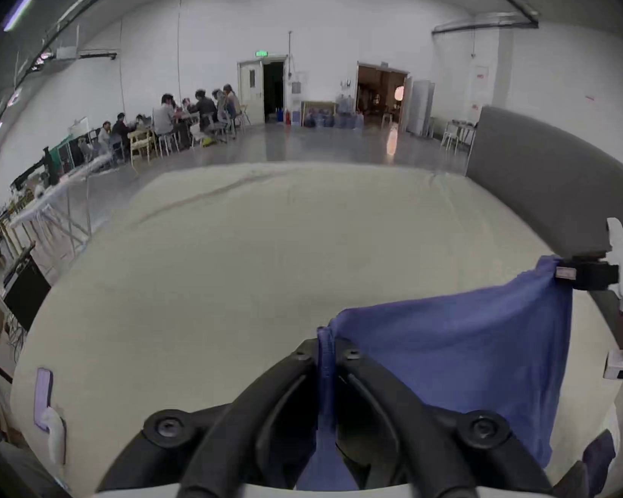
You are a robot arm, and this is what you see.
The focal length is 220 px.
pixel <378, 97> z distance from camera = 594 cm
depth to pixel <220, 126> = 364 cm
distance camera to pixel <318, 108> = 520 cm
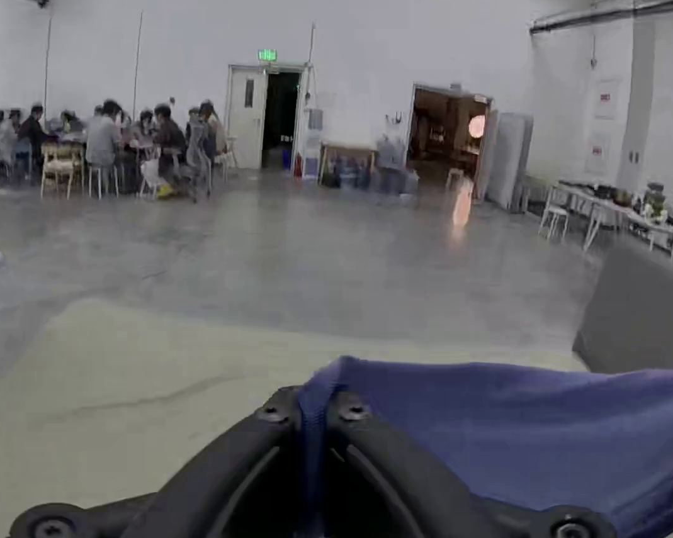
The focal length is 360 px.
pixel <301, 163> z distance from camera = 638 cm
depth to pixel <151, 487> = 59 cm
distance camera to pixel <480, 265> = 357 cm
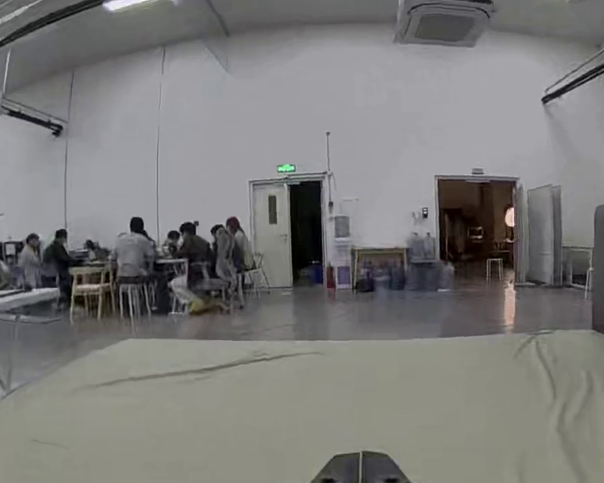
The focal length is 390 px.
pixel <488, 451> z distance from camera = 55 cm
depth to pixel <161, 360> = 122 cm
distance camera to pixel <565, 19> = 574 cm
